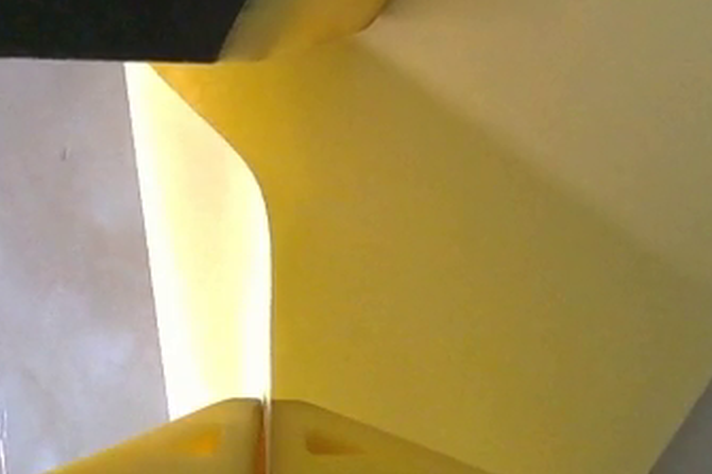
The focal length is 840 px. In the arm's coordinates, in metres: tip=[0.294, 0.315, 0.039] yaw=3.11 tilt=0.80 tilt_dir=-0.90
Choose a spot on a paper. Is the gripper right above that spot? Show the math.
Paper: at (602, 35)
Spot straight below the gripper: (373, 401)
Gap right in the image ≈ 0.033 m
Gap up in the image ≈ 0.048 m
Image right, in the arm's axes = (cos(yaw), sin(yaw)) = (cos(3.11), sin(3.11)) = (-1.000, 0.032)
Image up, in the arm's axes = (-sin(yaw), cos(yaw)) = (-0.032, -1.000)
Move = gap right * image right + gap up * image up = 0.033 * (-1.000, 0.032) + 0.048 * (-0.032, -1.000) = (-0.035, -0.047) m
New position = tip + move = (0.294, 0.315) + (-0.035, -0.047) = (0.259, 0.268) m
Distance to move = sqrt((-0.035)^2 + (-0.047)^2) = 0.059 m
Lined up (within 0.02 m)? 0.059 >= 0.02, so no
